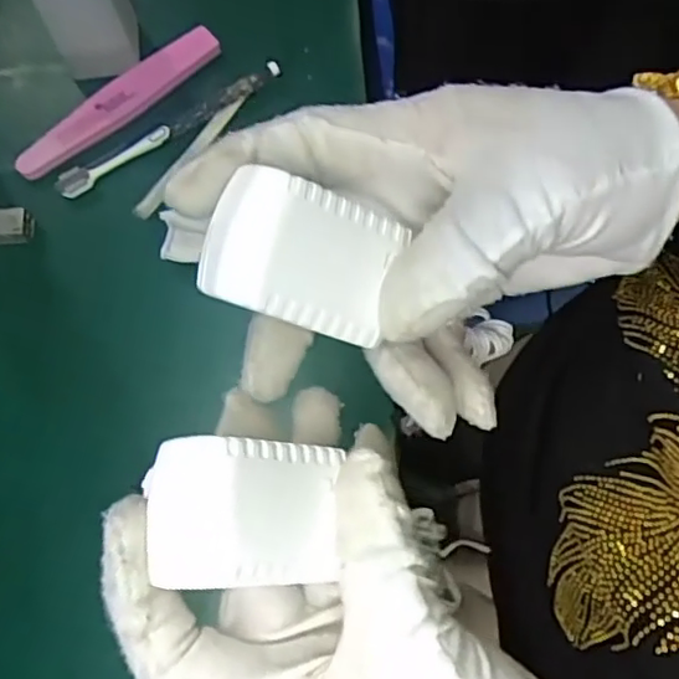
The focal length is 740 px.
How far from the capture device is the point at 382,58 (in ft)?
2.590

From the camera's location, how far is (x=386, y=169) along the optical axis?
219 millimetres

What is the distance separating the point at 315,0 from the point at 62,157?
23.0cm

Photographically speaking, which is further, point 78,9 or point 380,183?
point 78,9

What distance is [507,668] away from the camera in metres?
0.197

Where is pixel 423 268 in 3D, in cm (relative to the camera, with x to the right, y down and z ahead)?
(2.3, -2.0, 20.1)

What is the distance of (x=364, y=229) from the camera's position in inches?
8.19

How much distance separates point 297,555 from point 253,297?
7.2 centimetres

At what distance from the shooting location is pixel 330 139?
21.5cm

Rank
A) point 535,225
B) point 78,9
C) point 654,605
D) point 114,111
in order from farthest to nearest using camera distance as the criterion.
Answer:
point 114,111 → point 78,9 → point 654,605 → point 535,225

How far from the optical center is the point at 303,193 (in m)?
0.195

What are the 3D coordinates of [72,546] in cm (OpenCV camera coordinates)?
(-18.9, 14.7, 53.9)

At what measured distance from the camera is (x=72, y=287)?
1.818ft

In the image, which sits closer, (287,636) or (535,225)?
(535,225)

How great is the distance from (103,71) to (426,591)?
1.612 feet

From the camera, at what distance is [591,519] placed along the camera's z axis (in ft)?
0.838

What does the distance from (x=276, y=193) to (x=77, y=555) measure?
430 mm

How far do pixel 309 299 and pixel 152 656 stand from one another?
0.101 m

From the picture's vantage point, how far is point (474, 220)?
0.641ft

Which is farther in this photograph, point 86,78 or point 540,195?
point 86,78

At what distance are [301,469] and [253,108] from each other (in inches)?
16.17

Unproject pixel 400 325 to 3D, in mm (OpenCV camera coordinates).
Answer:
(17, -4, 207)

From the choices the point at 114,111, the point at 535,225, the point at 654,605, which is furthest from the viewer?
the point at 114,111
